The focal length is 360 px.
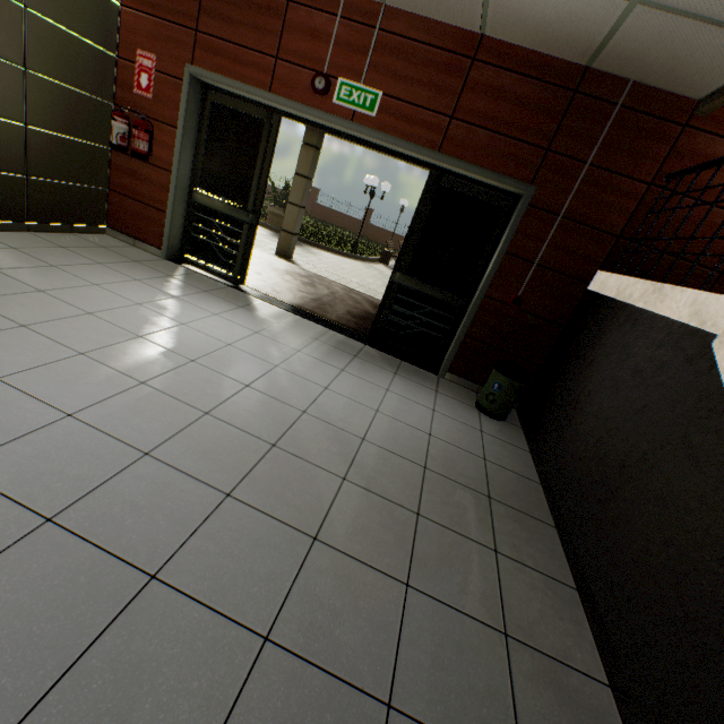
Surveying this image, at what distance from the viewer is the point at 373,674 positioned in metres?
1.37

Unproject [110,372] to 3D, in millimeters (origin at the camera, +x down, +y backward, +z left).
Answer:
(72, -2428, 1688)

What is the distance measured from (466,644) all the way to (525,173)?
3.95 m

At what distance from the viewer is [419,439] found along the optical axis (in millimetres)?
3010

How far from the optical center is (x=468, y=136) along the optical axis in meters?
3.68

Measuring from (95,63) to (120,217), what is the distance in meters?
1.67

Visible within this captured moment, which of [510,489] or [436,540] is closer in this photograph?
[436,540]

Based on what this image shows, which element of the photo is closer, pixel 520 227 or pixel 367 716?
pixel 367 716

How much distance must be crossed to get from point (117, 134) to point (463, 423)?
208 inches

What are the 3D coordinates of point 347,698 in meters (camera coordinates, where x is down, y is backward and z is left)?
(1.19, -1.28, 0.05)

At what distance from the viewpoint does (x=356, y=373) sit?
3.76 meters

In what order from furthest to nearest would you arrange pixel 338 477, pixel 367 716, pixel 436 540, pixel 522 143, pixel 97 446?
pixel 522 143 → pixel 338 477 → pixel 436 540 → pixel 97 446 → pixel 367 716

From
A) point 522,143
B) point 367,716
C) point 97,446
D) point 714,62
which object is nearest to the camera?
point 367,716

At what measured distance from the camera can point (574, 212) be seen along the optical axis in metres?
3.66

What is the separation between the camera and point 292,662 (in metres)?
1.32

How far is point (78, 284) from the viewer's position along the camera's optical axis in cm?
342

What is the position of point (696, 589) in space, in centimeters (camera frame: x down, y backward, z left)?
(99, -157, -145)

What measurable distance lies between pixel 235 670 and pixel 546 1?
172 inches

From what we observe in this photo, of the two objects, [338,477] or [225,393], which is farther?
[225,393]

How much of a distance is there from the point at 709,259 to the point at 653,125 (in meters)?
1.38

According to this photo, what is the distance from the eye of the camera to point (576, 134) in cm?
346

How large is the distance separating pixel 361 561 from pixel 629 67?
434 centimetres

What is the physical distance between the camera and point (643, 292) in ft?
9.05
